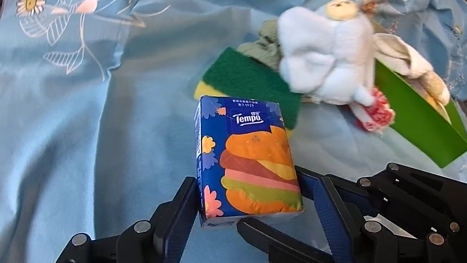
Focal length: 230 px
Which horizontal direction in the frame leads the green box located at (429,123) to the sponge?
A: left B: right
A
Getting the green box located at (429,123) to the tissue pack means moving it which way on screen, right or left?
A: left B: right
A
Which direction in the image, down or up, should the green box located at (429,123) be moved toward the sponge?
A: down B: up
B
